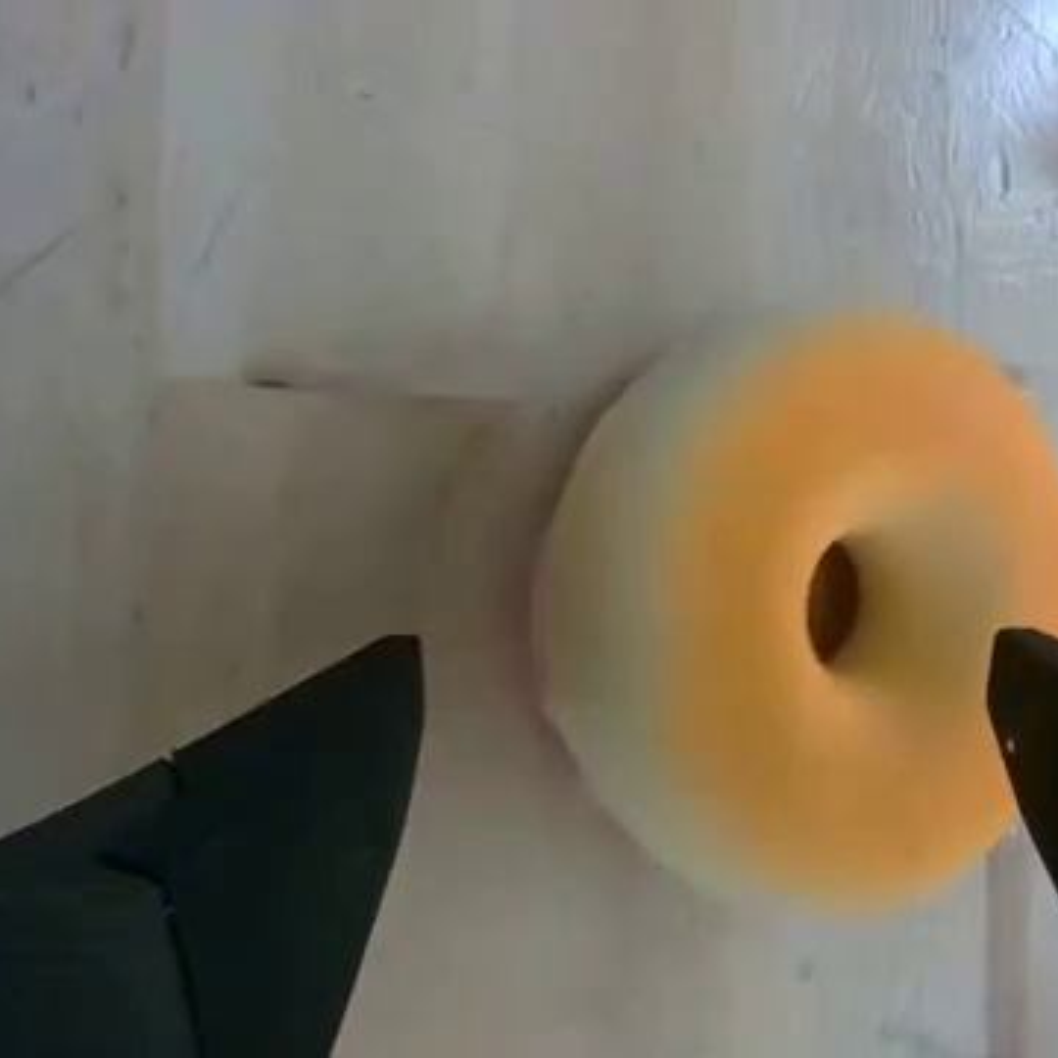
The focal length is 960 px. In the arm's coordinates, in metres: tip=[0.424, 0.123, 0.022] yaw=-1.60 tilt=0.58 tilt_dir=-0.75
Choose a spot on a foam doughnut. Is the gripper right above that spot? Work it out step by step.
Foam doughnut: pixel (812, 527)
Spot straight below the gripper: (720, 685)
Offset right in the picture ≈ 0.014 m
Offset up in the picture ≈ 0.018 m
Picture right, in the arm's axes = (cos(yaw), sin(yaw)) = (cos(-1.60), sin(-1.60)) = (-0.029, -1.000)
Picture up, in the arm's axes = (-sin(yaw), cos(yaw)) = (1.000, -0.029)
Move = offset right * picture right + offset up * picture up = 0.014 * (-0.029, -1.000) + 0.018 * (1.000, -0.029) = (0.018, -0.015) m
New position = tip + move = (0.424, 0.123) + (0.018, -0.015) = (0.442, 0.108) m
Length of the move = sqrt(0.018^2 + (-0.015)^2) = 0.023 m
Lined up (within 0.02 m)? 0.023 >= 0.02, so no
